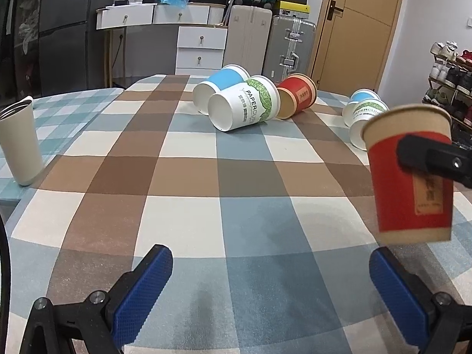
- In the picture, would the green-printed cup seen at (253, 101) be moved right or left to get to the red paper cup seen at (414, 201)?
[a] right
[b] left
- [a] right
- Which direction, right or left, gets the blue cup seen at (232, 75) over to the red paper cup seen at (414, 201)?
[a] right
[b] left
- [a] right
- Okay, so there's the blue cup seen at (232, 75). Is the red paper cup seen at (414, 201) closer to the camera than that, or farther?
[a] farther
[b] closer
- [b] closer
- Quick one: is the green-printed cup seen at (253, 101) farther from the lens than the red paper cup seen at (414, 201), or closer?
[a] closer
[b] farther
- [b] farther
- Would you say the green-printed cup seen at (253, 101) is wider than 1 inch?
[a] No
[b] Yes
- [b] Yes
